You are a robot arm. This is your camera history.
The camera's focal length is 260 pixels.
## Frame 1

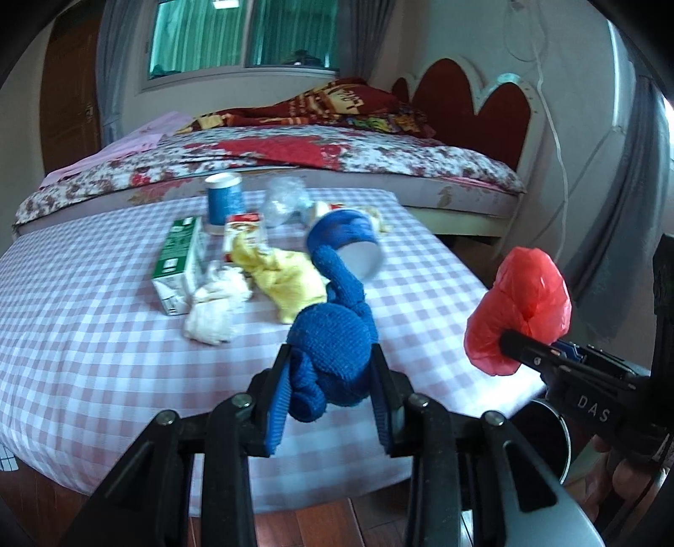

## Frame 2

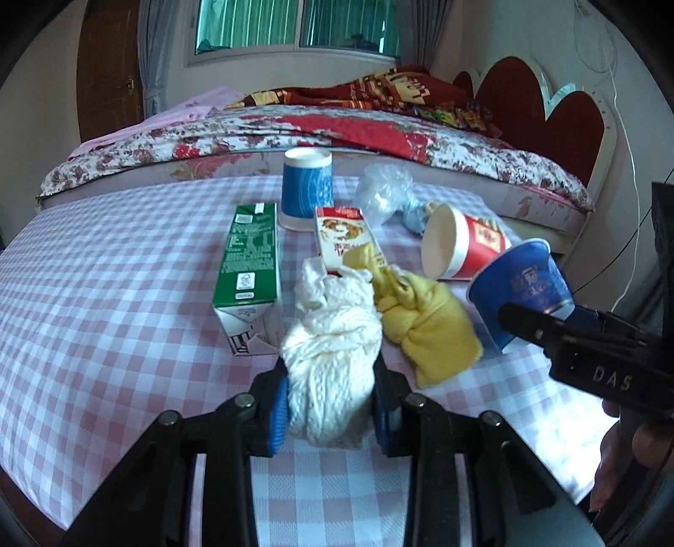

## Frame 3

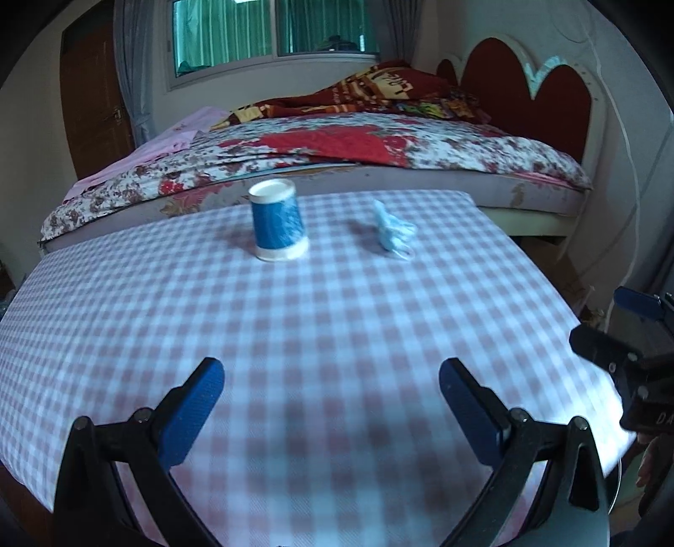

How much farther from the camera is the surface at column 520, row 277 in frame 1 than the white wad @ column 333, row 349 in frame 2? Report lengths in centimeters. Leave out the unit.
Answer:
5.0
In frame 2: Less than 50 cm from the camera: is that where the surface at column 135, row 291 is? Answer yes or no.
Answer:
Yes
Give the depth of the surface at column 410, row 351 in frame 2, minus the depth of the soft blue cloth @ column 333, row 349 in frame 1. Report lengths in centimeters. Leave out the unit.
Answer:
5.3
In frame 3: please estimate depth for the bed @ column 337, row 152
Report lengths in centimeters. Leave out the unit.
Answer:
45.8
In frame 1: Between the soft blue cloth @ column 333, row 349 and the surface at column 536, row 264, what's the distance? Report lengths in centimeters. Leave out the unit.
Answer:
14.9
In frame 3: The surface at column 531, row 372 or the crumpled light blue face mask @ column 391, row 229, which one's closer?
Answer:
surface at column 531, row 372
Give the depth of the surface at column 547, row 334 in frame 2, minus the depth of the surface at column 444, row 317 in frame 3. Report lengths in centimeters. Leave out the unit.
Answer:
-12.9
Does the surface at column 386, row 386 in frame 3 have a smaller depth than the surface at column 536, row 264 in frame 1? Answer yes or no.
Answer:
No
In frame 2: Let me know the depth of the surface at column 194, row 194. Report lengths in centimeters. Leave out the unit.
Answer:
35.3
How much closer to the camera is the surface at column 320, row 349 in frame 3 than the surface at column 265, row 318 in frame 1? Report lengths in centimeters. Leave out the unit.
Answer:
3.3
